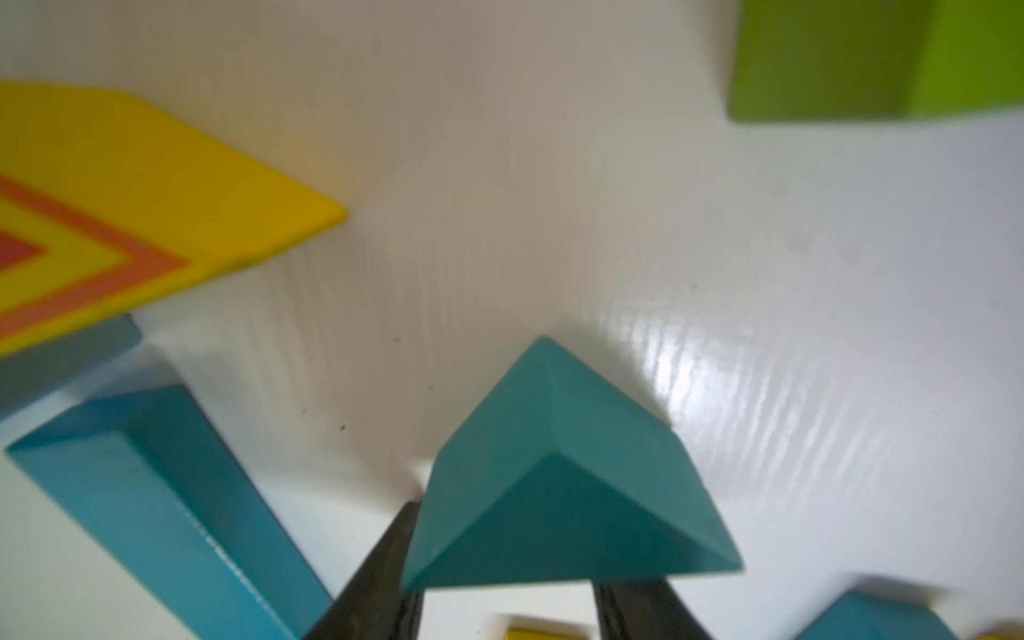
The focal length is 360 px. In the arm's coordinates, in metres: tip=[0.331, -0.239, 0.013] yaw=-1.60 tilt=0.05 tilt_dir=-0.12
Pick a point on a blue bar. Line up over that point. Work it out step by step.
Blue bar: at (167, 499)
Going straight down, the gripper lands at: (512, 515)
Gap right in the image: about -0.075 m
Gap up in the image: about 0.021 m
Image right, in the arm's axes = (cos(yaw), sin(yaw)) = (cos(-1.60), sin(-1.60)) = (-0.029, -1.000)
Image up, in the arm's axes = (-sin(yaw), cos(yaw)) = (1.000, -0.029)
Move = gap right * image right + gap up * image up = -0.075 * (-0.029, -1.000) + 0.021 * (1.000, -0.029) = (0.023, 0.074) m
New position = tip + move = (0.331, -0.239) + (0.023, 0.074) = (0.354, -0.165) m
Length of the move = sqrt(0.023^2 + 0.074^2) = 0.077 m
Already lined up (within 0.02 m)? 0.077 >= 0.02, so no
